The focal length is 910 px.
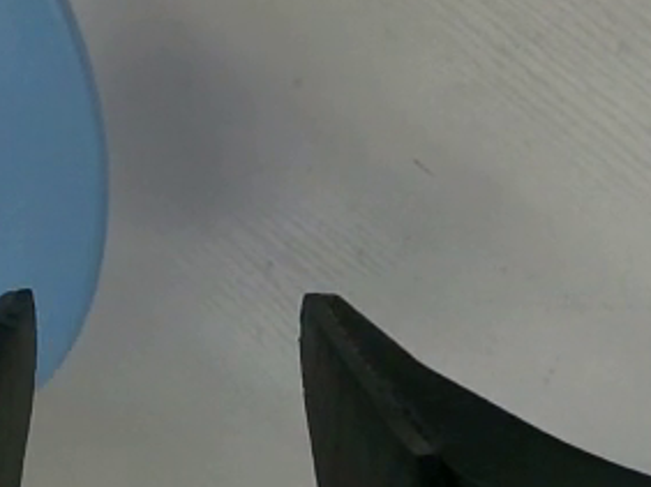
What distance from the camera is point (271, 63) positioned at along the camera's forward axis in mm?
382

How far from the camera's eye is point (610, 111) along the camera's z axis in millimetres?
369

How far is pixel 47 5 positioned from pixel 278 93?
0.210m

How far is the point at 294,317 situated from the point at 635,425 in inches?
5.54

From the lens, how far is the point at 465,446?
0.087 metres

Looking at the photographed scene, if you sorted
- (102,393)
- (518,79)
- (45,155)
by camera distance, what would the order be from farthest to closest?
(102,393), (518,79), (45,155)

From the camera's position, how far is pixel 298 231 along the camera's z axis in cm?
39.2

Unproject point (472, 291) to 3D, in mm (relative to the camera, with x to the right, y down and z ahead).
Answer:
(58, 19, 387)

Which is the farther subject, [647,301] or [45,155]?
[647,301]

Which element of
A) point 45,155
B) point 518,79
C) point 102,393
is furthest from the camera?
point 102,393

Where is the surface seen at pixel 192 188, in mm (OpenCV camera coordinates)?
(-59, -24, 395)

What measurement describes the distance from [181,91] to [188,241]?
66 millimetres

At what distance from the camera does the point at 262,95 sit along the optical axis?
0.385 meters

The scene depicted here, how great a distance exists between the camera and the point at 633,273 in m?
0.378

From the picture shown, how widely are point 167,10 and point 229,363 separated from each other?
158 mm

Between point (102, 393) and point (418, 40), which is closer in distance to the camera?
point (418, 40)

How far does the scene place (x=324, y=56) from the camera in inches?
14.91

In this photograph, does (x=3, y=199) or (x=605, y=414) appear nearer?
(x=3, y=199)

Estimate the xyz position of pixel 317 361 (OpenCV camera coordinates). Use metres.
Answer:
(-0.002, 0.016, 0.132)

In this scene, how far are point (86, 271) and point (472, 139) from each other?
8.35 inches

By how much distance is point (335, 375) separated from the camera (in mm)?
117

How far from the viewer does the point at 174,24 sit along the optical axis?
385 mm
